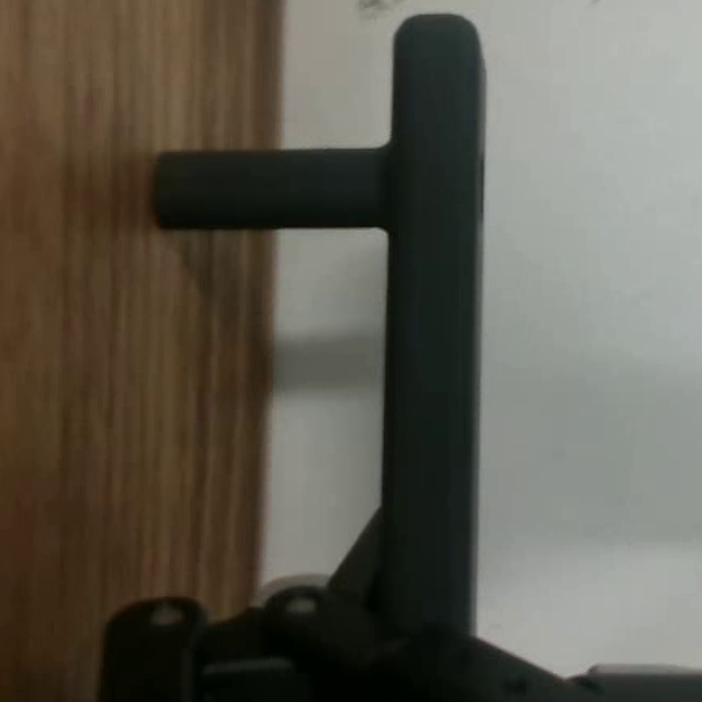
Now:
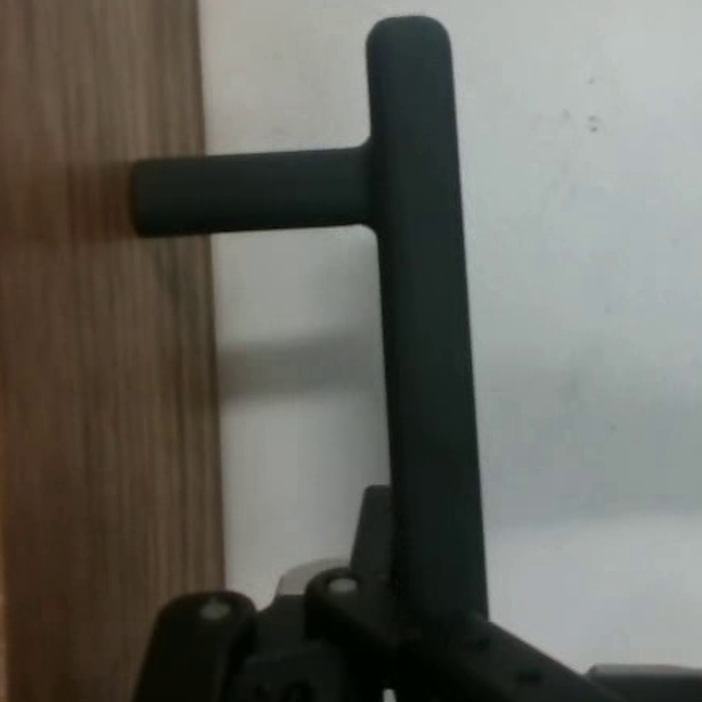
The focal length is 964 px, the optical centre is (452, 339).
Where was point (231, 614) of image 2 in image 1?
on the gripper
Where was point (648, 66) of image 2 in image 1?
out of view
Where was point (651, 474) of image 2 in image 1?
out of view
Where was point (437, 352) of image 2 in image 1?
moved
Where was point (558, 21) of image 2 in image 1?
out of view
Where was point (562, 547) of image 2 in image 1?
out of view
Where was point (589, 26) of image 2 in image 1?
out of view
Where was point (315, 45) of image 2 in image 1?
out of view
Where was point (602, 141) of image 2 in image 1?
out of view
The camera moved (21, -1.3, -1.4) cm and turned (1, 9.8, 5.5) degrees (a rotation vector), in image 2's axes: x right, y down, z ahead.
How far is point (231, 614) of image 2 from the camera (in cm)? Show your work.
Match in image 1: it moves with the camera, so can't triangulate
Estimated depth ~ 11.8 cm
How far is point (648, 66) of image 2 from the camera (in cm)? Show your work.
Match in image 1: out of view, so can't triangulate
Estimated depth ~ 23.8 cm
